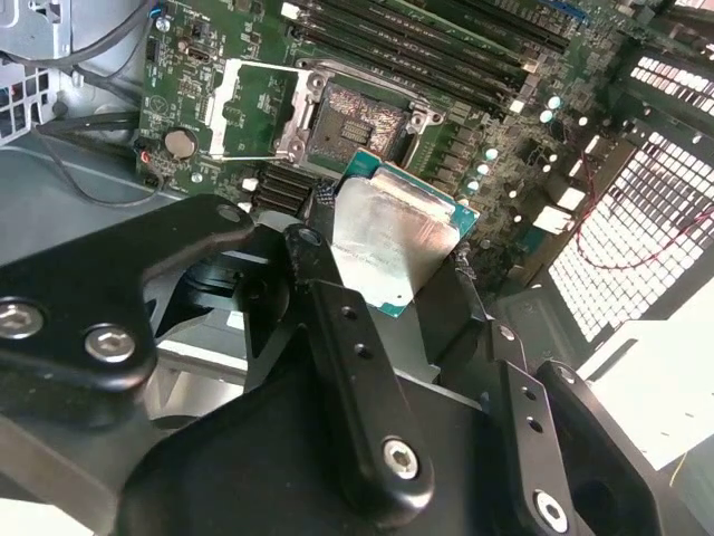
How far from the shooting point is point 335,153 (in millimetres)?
311

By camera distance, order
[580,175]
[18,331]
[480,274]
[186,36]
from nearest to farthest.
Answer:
[18,331] < [186,36] < [580,175] < [480,274]

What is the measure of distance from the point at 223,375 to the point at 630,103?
0.294 metres

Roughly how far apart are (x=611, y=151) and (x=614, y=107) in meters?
0.028

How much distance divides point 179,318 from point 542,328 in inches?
9.81

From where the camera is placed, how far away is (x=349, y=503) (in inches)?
2.36

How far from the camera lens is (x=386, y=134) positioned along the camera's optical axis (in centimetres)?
30.2

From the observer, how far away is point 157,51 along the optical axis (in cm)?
27.6

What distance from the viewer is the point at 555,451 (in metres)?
0.078

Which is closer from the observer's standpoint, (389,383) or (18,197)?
(389,383)

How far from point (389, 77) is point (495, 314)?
17.9cm

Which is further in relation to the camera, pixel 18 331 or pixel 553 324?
pixel 553 324

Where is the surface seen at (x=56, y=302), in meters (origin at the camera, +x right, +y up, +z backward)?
(-0.044, -0.005, -0.064)

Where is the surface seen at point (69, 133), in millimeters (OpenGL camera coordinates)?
(-209, 97, -320)

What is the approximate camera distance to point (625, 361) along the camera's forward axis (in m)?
0.240

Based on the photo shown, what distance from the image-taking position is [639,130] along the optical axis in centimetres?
27.1

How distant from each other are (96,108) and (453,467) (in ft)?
1.147

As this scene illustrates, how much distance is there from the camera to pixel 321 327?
0.080m

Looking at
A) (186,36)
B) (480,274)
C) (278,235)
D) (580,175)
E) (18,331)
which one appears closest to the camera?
(18,331)

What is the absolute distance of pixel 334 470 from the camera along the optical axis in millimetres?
63

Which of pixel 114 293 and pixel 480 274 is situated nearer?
pixel 114 293

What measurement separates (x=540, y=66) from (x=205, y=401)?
14.50 inches

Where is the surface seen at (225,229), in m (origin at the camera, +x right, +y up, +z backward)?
(-0.028, 0.008, -0.097)
